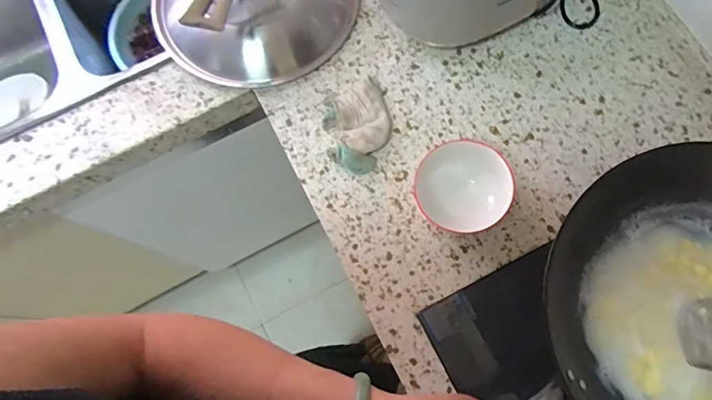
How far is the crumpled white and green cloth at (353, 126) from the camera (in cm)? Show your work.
Edges: (363, 79), (363, 174)
True size ≈ 13.9 cm
Size in the image = 174 - 79 = 95 px
Focal length ≈ 460 px
Distance = focal length × true size / size in the image = 460 × 13.9 / 95 = 67.3 cm
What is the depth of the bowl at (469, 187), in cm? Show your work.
Edges: (411, 187), (515, 187)
True size ≈ 14.0 cm
Size in the image = 515 - 411 = 104 px
Distance = focal length × true size / size in the image = 460 × 14.0 / 104 = 61.9 cm
